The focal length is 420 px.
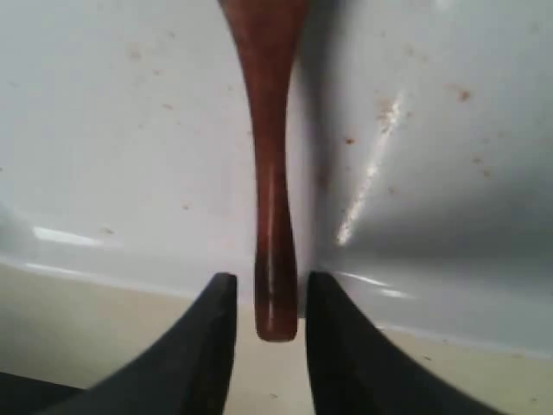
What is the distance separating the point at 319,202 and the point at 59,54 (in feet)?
0.27

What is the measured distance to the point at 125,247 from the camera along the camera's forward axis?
0.16 meters

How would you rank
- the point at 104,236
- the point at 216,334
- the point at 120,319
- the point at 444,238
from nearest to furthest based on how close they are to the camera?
1. the point at 216,334
2. the point at 444,238
3. the point at 104,236
4. the point at 120,319

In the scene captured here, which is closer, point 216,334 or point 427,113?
point 216,334

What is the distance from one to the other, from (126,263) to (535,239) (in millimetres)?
139

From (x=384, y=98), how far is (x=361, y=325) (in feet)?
0.18

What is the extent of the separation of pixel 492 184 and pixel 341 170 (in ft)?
0.13

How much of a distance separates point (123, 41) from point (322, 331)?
86 mm

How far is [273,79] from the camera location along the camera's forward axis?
0.283ft

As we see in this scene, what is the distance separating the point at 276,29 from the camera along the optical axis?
0.08 metres

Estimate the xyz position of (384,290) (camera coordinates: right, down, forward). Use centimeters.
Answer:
(3.8, 3.5, 14.9)

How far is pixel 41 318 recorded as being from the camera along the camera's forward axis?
0.691 feet

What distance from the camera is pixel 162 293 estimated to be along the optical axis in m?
0.18

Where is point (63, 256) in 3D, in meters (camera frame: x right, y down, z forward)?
(-0.082, 0.026, 0.166)

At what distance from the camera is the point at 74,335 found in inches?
8.52

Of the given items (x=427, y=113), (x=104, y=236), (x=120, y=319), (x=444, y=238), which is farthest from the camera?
(x=120, y=319)

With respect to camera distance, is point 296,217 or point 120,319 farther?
point 120,319

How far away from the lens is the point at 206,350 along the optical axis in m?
0.08

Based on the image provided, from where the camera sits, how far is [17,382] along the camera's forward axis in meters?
0.27

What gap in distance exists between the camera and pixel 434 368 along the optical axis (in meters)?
0.18

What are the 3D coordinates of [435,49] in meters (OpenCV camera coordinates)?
(0.036, -0.031, 0.095)

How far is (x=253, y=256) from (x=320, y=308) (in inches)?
2.33

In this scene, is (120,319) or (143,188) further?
(120,319)
